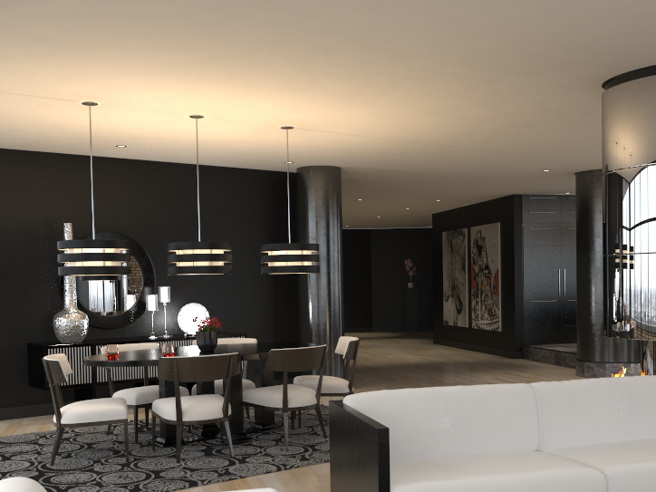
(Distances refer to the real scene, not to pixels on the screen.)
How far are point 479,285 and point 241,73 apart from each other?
972 cm

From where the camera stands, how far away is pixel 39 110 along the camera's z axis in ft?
21.4

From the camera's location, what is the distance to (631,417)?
4.01m

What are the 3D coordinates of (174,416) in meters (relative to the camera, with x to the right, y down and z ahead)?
(-1.14, 1.27, 5.90)

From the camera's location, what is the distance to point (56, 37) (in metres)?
4.67

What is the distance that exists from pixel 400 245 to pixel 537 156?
12.0 meters

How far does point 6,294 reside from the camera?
8.15 m

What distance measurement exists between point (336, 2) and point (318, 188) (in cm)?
560

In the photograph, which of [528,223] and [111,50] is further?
[528,223]

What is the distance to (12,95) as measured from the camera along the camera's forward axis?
6.03 metres

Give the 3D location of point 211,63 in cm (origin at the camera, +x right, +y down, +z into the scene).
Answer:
(-74, -116, 525)

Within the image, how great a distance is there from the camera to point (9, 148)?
8.24 metres

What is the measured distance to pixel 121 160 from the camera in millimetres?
8954

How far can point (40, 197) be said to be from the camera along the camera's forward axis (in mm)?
8416

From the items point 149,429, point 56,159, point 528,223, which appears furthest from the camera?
point 528,223

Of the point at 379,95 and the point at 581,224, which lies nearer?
the point at 379,95

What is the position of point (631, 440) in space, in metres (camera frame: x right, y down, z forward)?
(1.55, 0.99, 3.97)

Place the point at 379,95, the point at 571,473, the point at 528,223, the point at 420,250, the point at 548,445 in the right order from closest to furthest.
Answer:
the point at 571,473 < the point at 548,445 < the point at 379,95 < the point at 528,223 < the point at 420,250

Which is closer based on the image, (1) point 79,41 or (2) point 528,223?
(1) point 79,41

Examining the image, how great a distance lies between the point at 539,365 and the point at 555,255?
2.19 m

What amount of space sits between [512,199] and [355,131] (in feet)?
20.8

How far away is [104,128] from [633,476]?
218 inches

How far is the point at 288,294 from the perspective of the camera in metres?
10.1
